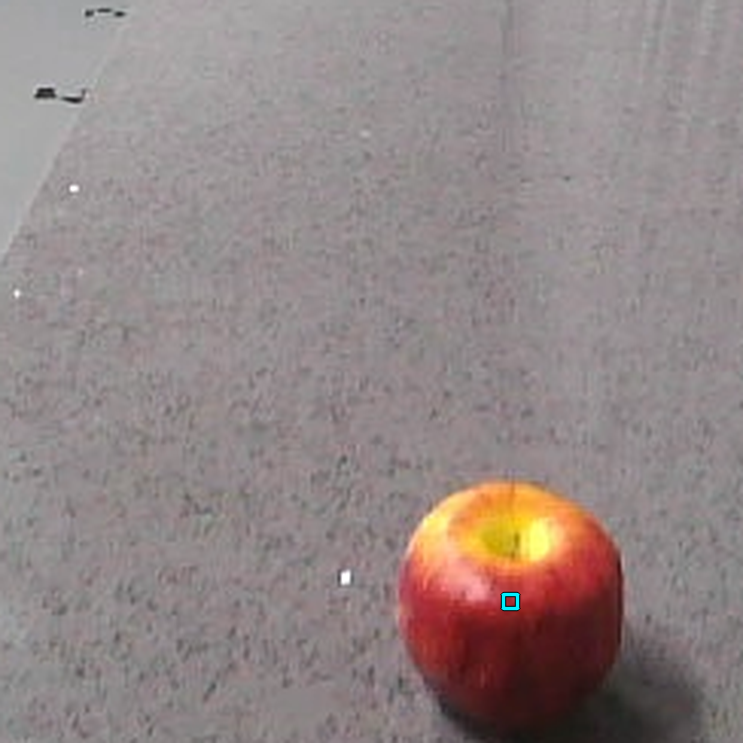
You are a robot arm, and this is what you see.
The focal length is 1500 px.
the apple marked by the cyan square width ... 7.1cm
